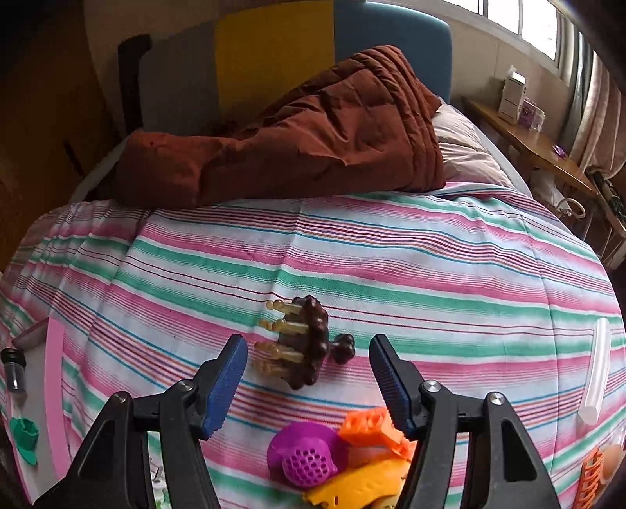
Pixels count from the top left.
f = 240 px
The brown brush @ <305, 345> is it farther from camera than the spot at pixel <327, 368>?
no
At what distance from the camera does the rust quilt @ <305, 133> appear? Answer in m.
Depth: 0.25 m.
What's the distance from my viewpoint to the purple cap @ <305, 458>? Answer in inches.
That's 4 in.
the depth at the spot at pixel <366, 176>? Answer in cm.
Close to 26 cm.
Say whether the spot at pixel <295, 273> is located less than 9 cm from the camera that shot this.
no
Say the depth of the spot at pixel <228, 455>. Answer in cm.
The spot at pixel <228, 455> sits about 13 cm away.
